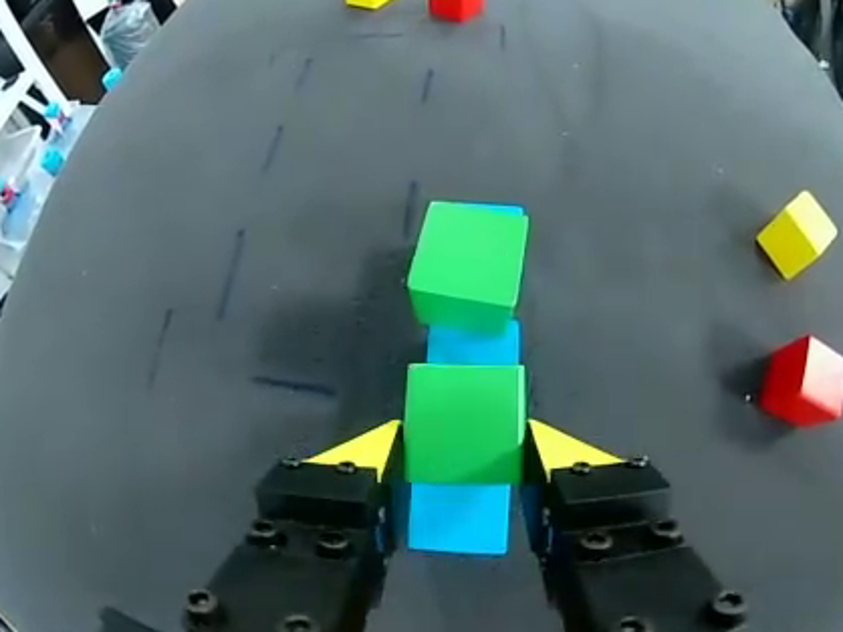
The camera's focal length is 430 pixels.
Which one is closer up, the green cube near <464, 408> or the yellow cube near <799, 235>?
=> green cube
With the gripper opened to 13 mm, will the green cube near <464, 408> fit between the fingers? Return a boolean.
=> False
